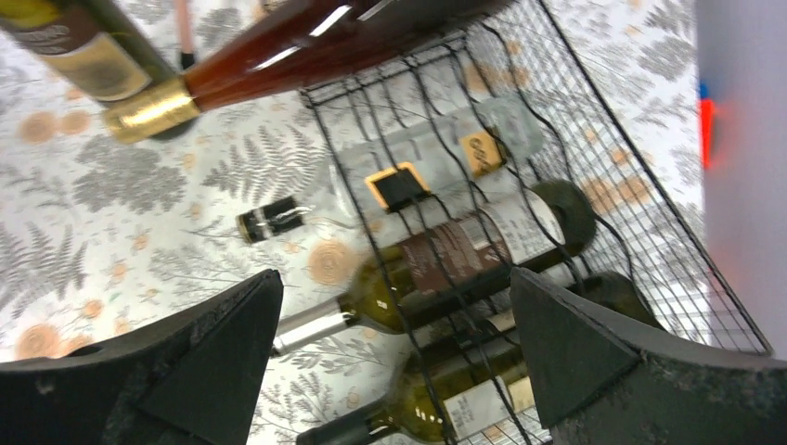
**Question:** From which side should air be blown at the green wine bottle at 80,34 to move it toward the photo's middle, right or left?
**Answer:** left

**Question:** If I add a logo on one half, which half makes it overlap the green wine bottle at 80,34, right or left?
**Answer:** left

